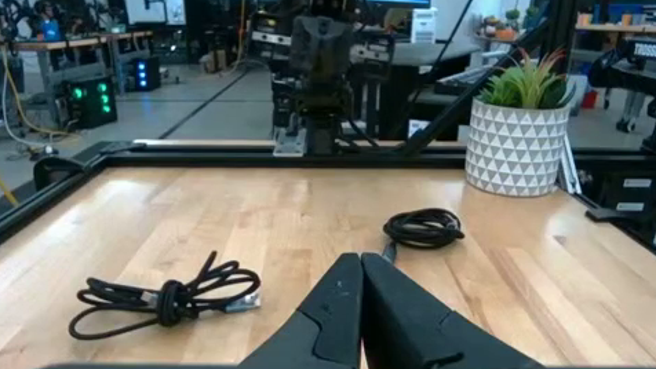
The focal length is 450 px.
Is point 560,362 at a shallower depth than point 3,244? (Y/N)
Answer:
Y
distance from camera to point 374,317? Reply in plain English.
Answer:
8.5 cm or so.
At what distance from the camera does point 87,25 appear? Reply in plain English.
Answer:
The depth is 522.3 cm.
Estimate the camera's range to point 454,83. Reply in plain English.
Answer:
I'd estimate 106.3 cm.
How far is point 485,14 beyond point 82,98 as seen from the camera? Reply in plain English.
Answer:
Point 485,14 is farther by 168.7 cm.
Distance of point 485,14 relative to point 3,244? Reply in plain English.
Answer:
My estimate is 678.0 cm.
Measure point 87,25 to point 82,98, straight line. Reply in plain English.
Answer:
I get 118.3 cm.
